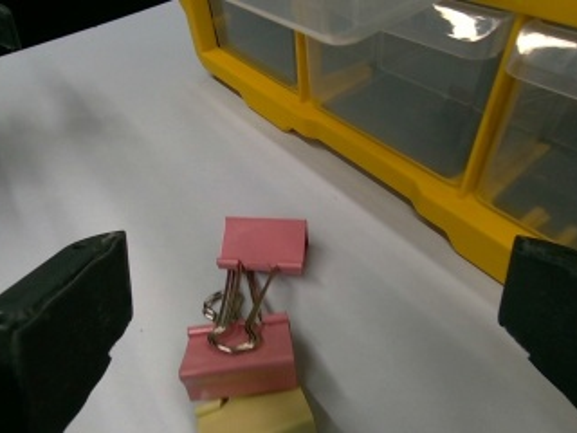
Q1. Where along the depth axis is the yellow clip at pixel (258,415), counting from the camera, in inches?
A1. 5.5 in or so.

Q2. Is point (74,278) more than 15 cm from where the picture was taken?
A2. nope

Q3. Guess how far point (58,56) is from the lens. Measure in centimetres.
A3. Close to 41.9 cm.

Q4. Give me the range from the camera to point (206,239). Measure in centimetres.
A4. Close to 21.8 cm.

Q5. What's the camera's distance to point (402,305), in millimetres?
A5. I'd estimate 179 mm.

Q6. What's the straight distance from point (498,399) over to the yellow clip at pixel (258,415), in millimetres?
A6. Best guess: 90 mm.

